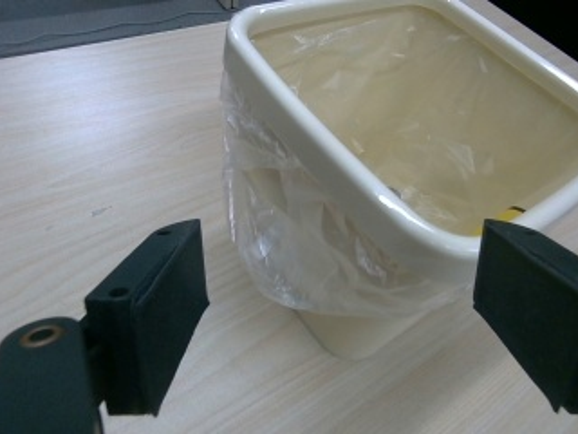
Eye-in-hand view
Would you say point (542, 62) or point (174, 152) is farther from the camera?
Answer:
point (174, 152)
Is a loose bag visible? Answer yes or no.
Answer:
Yes.
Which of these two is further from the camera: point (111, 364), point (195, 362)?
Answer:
point (195, 362)
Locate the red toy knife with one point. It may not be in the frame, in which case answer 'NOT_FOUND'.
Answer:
NOT_FOUND
